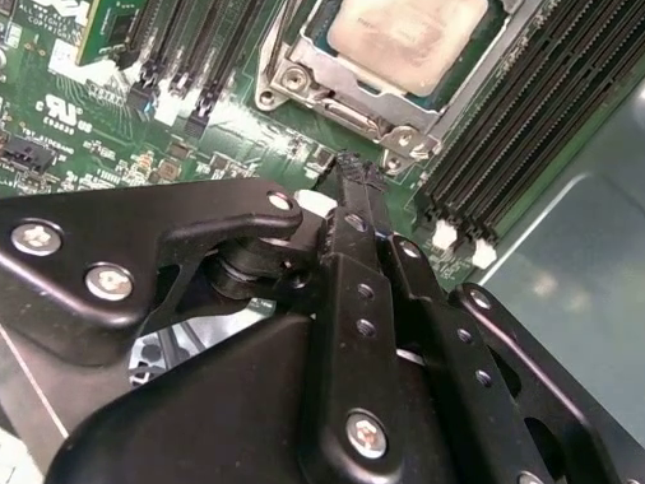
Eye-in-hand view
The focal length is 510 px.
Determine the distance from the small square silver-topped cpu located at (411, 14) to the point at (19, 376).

14.9 centimeters.

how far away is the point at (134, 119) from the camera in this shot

18.5 centimeters.

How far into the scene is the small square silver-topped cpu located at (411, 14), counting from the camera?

16.1 centimeters.

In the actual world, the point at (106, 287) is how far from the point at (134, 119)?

13.4 centimeters.

